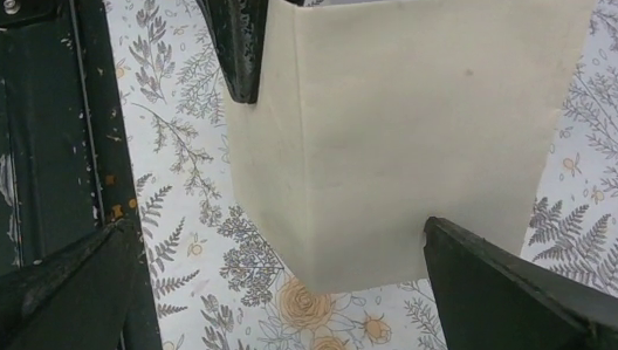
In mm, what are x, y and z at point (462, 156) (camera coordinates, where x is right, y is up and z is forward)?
(41, 5, 137)

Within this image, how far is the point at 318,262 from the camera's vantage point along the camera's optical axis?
0.497 feet

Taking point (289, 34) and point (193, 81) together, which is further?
point (193, 81)

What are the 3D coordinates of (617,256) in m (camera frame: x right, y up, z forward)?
(0.237, -0.063, 0.400)

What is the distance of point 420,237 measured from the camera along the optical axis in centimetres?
15.2

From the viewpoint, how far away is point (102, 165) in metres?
0.409

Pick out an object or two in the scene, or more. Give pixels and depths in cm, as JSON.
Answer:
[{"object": "folded cream letter", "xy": [402, 127], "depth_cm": 12.8}]

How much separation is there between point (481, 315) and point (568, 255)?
333 millimetres

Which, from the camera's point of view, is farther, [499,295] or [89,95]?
[89,95]

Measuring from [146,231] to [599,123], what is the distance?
0.386 m

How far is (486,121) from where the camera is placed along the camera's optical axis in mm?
131

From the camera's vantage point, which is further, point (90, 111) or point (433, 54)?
point (90, 111)

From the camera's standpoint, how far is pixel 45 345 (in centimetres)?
9.1

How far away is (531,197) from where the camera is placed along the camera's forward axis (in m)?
0.150

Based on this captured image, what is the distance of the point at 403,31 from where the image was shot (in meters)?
0.113

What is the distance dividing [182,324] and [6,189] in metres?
0.179

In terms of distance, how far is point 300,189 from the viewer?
0.456ft

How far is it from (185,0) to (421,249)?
38.7 cm
